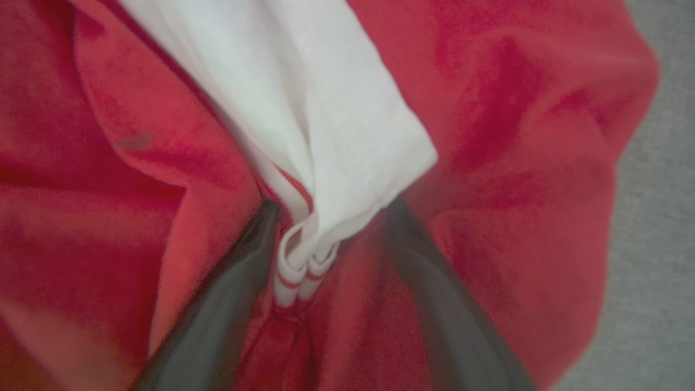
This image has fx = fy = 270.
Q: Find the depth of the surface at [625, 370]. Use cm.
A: 8.8 cm
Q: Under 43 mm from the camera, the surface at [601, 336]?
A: no
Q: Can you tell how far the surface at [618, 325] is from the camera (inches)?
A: 3.3 in
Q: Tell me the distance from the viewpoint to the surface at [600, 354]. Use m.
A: 0.087 m
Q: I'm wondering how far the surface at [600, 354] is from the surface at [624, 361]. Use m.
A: 0.011 m
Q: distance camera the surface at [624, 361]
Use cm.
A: 8.7 cm
